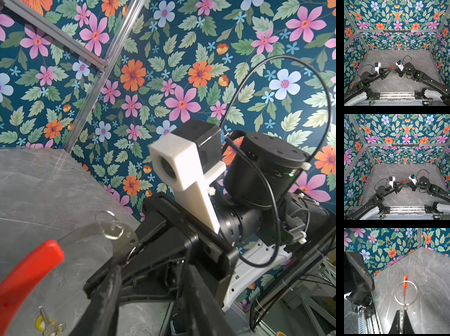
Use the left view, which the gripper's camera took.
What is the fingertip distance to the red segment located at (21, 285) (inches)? I'd put it at 3.0 inches.
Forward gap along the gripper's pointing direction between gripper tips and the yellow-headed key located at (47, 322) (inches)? About 5.1 inches, forward only.
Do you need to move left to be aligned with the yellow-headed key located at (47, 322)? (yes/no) yes
